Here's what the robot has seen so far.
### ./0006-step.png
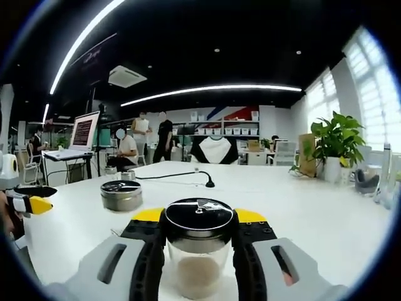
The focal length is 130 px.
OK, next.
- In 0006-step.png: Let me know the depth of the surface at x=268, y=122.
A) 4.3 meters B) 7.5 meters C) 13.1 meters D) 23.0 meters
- A) 4.3 meters
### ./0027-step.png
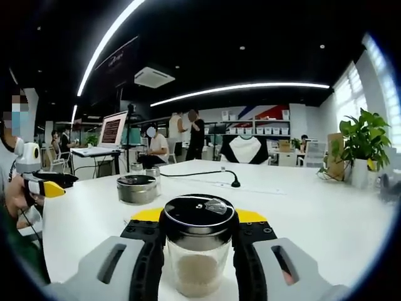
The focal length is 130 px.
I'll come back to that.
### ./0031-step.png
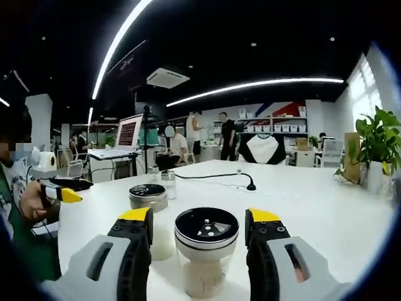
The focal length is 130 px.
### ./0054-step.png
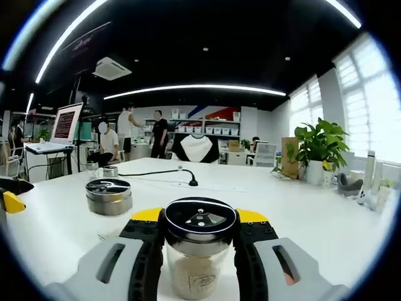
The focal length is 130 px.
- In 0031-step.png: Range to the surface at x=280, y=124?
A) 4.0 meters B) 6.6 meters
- A) 4.0 meters
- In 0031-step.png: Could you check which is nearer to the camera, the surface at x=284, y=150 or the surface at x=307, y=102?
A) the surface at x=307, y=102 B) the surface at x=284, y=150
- B) the surface at x=284, y=150
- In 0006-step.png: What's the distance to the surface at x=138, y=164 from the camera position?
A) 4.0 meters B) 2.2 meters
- B) 2.2 meters
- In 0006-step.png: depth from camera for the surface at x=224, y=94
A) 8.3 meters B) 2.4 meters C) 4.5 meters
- C) 4.5 meters
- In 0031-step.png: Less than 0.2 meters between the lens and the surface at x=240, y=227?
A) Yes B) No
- B) No
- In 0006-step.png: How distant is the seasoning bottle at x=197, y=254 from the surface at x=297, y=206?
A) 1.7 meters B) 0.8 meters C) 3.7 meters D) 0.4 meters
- D) 0.4 meters
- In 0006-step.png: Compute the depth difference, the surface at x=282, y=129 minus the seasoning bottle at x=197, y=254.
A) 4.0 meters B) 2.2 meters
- A) 4.0 meters
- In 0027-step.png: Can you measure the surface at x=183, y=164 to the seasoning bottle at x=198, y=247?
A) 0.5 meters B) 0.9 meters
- B) 0.9 meters
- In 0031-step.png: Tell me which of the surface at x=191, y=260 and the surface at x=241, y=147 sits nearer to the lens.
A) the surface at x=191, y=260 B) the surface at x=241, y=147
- A) the surface at x=191, y=260
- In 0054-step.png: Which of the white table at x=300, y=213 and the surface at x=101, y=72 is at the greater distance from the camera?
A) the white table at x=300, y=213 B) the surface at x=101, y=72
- B) the surface at x=101, y=72
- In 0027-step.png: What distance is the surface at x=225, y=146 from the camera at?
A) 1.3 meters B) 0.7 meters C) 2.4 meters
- A) 1.3 meters
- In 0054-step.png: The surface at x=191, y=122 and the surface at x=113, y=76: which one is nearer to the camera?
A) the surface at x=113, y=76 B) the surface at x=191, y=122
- A) the surface at x=113, y=76
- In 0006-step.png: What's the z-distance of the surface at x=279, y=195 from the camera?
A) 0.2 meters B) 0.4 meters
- B) 0.4 meters
